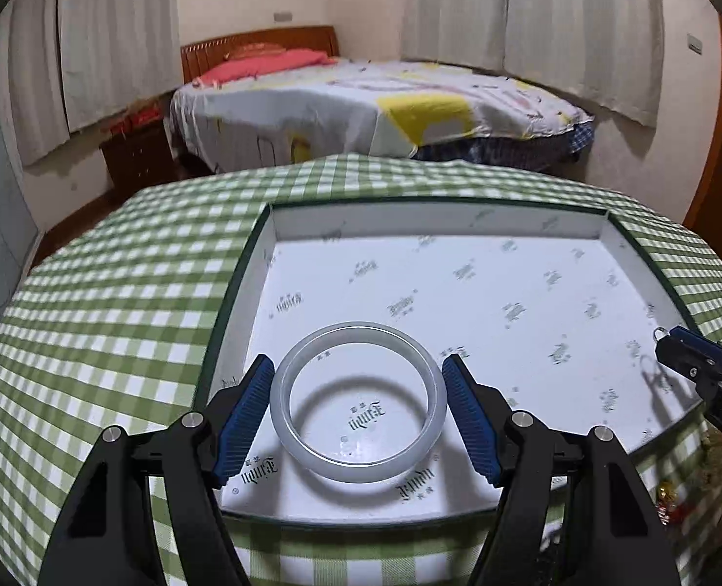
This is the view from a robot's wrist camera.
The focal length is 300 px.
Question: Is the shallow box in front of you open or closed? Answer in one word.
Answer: Open

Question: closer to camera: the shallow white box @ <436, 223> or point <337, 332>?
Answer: point <337, 332>

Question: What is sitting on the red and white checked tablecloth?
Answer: The checked cloth is green and white, not red; a shallow box sits on it.

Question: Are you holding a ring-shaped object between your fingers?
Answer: Yes, you are holding a pale ring between your two fingers.

